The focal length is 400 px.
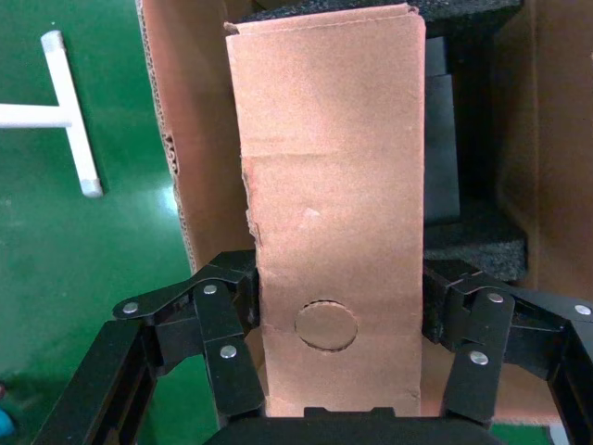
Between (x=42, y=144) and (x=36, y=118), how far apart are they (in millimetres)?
204

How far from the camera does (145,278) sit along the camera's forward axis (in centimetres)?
134.0

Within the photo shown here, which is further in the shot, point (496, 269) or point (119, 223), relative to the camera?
point (119, 223)

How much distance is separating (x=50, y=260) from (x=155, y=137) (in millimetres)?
638

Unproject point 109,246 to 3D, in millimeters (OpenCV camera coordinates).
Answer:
(-620, 79, 1330)

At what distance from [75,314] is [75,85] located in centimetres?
81.3

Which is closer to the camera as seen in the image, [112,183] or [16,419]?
[112,183]

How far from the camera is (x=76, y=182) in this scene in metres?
1.279

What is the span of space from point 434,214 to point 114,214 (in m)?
1.083

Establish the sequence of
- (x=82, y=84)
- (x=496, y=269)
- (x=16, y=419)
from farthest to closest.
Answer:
1. (x=16, y=419)
2. (x=82, y=84)
3. (x=496, y=269)

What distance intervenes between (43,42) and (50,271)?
759 millimetres

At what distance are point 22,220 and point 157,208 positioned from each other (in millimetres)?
527

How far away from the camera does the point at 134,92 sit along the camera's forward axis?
1143 millimetres

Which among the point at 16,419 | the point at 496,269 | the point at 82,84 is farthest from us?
the point at 16,419

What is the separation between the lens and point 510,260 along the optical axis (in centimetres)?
42.5

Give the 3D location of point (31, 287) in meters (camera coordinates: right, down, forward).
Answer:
(-0.977, 0.242, 1.470)

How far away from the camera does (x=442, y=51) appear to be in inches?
18.20

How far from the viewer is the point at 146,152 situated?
1.190 meters

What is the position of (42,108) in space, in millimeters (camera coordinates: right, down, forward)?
(-706, -318, 1110)

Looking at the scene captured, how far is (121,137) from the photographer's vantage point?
1193 millimetres

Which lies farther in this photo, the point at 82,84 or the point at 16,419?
the point at 16,419

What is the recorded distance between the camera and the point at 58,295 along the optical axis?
4.763 feet

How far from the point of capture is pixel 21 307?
1.512 m
